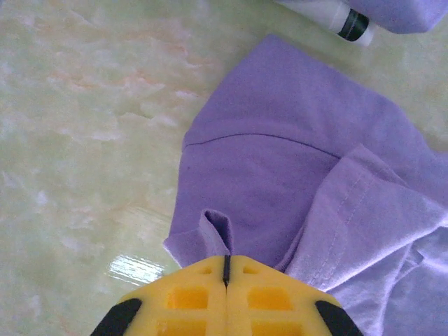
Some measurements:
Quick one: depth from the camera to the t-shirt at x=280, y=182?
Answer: 212 mm
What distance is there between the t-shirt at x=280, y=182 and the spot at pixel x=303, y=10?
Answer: 131 mm
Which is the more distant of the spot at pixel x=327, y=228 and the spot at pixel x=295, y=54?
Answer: the spot at pixel x=295, y=54
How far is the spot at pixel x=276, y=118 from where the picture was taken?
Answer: 218 mm
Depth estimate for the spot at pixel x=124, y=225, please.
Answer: 221 mm
